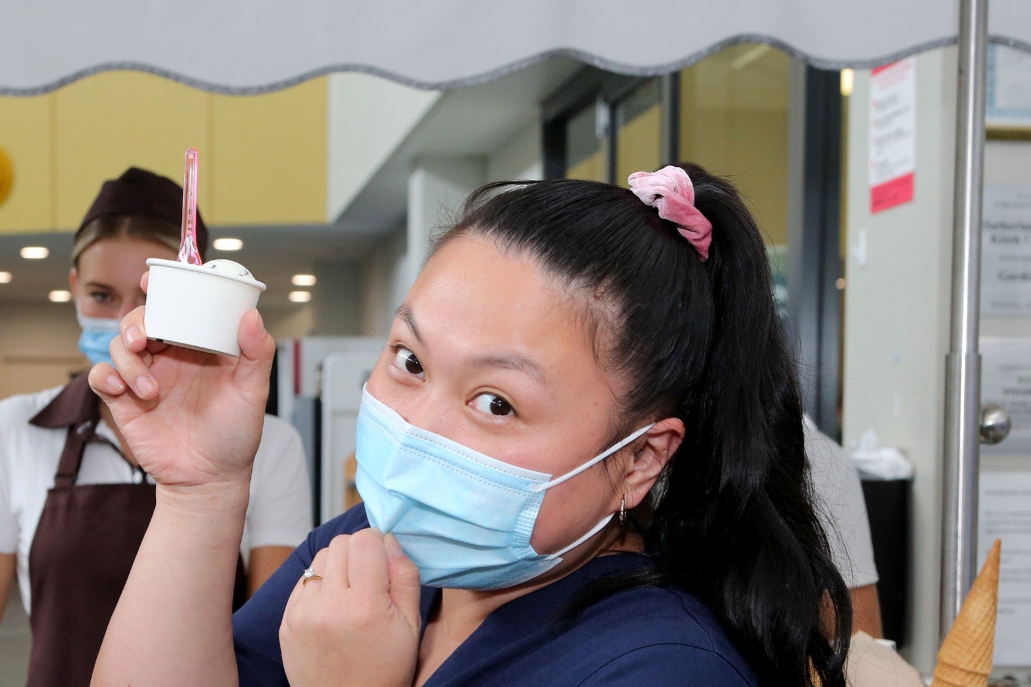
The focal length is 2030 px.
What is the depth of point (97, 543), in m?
2.212
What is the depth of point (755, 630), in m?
1.272
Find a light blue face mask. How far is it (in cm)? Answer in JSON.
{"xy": [454, 501], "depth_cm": 128.5}
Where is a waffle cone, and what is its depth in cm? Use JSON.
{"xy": [971, 638], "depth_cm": 159.8}
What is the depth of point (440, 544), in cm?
132.4
